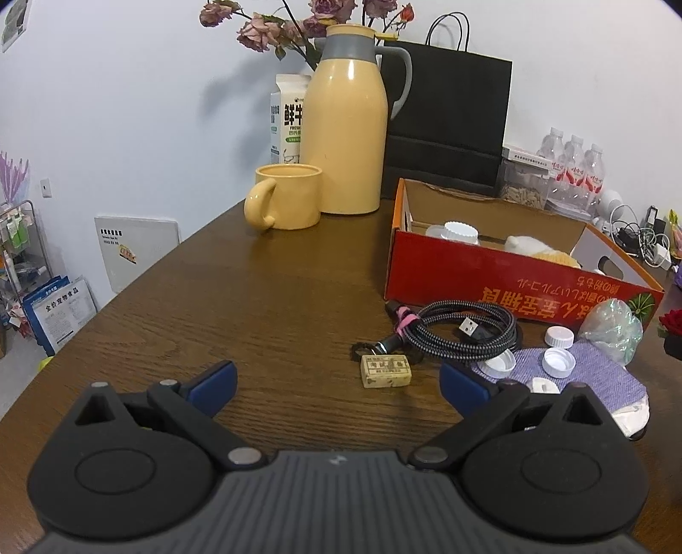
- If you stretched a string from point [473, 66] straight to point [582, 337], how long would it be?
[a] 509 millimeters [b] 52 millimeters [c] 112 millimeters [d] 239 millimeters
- [a] 509 millimeters
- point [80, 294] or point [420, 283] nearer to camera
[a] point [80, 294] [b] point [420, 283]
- [b] point [420, 283]
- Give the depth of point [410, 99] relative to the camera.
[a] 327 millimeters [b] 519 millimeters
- [b] 519 millimeters
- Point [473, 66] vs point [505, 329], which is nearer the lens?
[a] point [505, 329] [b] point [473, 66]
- [a] point [505, 329]
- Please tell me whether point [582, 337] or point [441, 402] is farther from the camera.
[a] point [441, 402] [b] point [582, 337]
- [b] point [582, 337]
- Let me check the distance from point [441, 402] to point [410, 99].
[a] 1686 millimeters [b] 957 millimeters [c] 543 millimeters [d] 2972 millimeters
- [c] 543 millimeters
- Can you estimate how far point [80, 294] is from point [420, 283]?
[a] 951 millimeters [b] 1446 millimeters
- [b] 1446 millimeters
